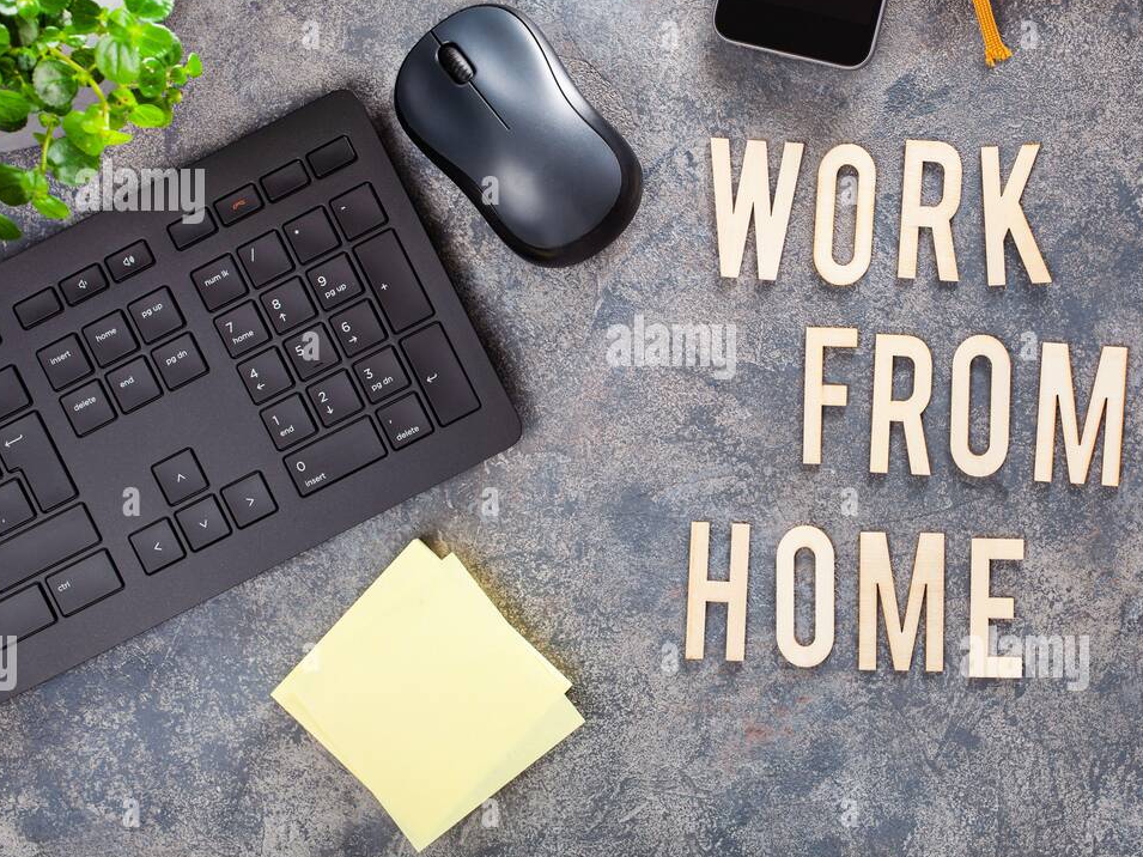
the wireless mouse depth: 49.4 cm
the keyboard key at pixel <38, 547> depth: 50.8 cm
the yellow sticky note pad at pixel <427, 694> depth: 52.2 cm
